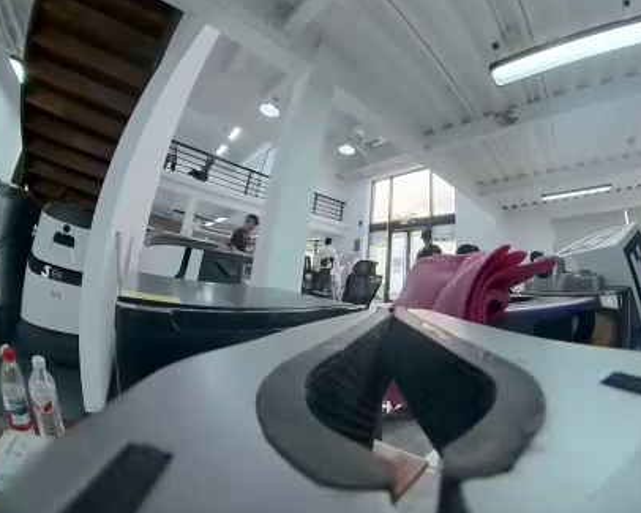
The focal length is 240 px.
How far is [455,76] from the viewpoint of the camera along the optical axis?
53.57 inches

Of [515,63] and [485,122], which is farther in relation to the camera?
[485,122]

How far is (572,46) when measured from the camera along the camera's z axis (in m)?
0.495

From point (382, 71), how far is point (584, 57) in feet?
5.062

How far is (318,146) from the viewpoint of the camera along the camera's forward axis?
1.442 metres

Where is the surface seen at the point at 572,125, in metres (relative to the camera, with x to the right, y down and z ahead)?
(2.659, -1.278, 1.376)

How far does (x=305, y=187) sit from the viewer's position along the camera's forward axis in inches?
55.49

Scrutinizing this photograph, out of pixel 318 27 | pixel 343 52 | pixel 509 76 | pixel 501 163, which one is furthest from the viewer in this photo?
pixel 501 163

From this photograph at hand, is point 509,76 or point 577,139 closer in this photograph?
point 509,76

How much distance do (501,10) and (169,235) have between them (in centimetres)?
257.4

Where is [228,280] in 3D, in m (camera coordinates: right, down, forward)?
(-0.600, 0.165, 1.622)

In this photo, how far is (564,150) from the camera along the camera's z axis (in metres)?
1.823

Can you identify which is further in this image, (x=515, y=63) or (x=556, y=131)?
(x=556, y=131)

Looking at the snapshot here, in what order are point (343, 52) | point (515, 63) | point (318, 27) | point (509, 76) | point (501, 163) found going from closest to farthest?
point (515, 63)
point (509, 76)
point (318, 27)
point (343, 52)
point (501, 163)

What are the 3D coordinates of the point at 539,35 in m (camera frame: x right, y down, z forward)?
(1.410, -1.444, 0.702)

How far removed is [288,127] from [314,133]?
0.190 metres

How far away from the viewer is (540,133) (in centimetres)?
168.9

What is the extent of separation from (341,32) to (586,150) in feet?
11.091

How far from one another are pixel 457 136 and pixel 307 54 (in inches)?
67.10

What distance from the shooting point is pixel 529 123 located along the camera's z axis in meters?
1.412

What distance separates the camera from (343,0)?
99.0cm

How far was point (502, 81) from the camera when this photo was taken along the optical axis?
0.961 m

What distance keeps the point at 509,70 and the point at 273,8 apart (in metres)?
1.637
